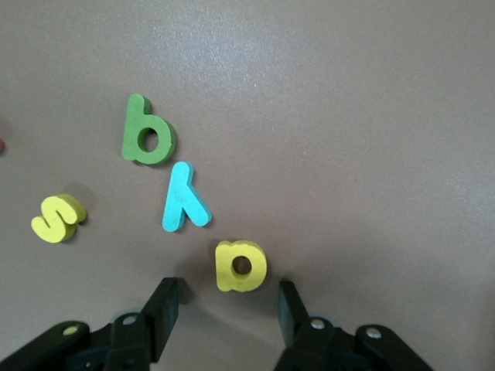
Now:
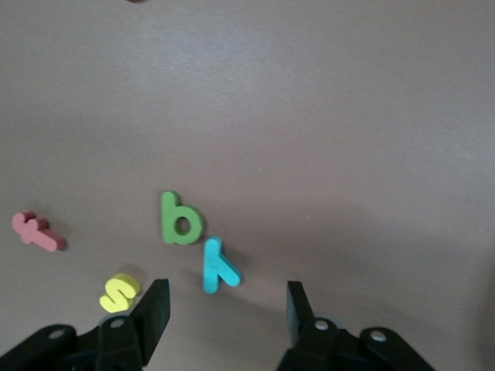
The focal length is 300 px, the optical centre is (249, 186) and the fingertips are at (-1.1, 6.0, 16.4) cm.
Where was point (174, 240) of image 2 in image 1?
[135, 157]
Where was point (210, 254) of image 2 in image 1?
[177, 182]
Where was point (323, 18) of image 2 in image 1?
out of view
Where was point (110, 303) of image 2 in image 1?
[44, 227]
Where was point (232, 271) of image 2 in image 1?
[200, 207]
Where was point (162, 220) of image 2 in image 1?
[124, 129]
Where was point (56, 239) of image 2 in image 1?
out of view
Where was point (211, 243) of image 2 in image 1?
[180, 168]
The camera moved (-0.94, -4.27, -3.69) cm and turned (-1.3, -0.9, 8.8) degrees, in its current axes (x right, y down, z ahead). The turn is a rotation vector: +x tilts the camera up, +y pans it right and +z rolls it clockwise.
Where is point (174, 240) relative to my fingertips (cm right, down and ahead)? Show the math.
Same point in image 1: (135, 157)
Lens distortion: small
Corrected for the turn = (135, 157) rotated by (1.3, 0.9, -8.8) degrees = (137, 168)
Disparity in y = 168 - 240 = -72 px
Pixels from centre = 168 - 186 = -18 px
Depth = (focal length * move down - pixels from centre * move ahead) / disparity = (300 * (-4.27) - (-18) * (-3.69)) / (-72) = (-1281 - 66.42) / (-72) = -1347.42 / (-72) = 18.7 cm
Right of the camera = (x - centre x) * depth / focal length = (174 - 249) * 18.7 / 300 = -4.7 cm
Down from the camera = (y - centre y) * depth / focal length = (240 - 186) * 18.7 / 300 = 3.4 cm
Offset = (right, down, depth) - fingertips = (-4.7, 3.4, 18.7) - (-1.1, 6.0, 16.4) = (-3.6, -2.6, 2.3) cm
Between the fingers? no
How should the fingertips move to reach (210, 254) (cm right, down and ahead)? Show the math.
Same point in image 1: (177, 182)
Lens distortion: small
Corrected for the turn = (177, 182) rotated by (1.3, 0.9, -8.8) degrees = (182, 186)
Disparity in y = 186 - 254 = -68 px
Pixels from centre = 186 - 186 = 0 px
Depth = (focal length * move down - pixels from centre * move ahead) / disparity = (300 * (-4.27) - 0 * (-3.69)) / (-68) = (-1281 - 0) / (-68) = -1281 / (-68) = 18.8 cm
Right of the camera = (x - centre x) * depth / focal length = (210 - 249) * 18.8 / 300 = -2.4 cm
Down from the camera = (y - centre y) * depth / focal length = (254 - 186) * 18.8 / 300 = 4.3 cm
Offset = (right, down, depth) - fingertips = (-2.4, 4.3, 18.8) - (-1.1, 6.0, 16.4) = (-1.3, -1.7, 2.4) cm
Between the fingers? no
